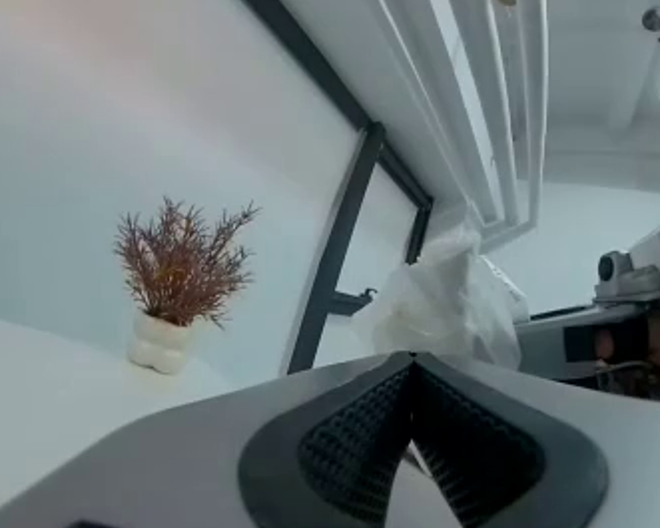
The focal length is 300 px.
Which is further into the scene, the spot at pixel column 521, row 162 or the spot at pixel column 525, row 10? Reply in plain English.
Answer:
The spot at pixel column 521, row 162 is deeper.
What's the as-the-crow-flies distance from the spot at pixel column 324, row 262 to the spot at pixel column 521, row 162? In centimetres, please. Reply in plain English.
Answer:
265 centimetres
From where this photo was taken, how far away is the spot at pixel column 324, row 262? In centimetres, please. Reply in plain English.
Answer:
It's 139 centimetres away.
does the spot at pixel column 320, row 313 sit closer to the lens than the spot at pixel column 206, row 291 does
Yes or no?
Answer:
No.
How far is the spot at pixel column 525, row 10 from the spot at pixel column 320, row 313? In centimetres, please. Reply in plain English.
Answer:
Roughly 146 centimetres in a straight line.
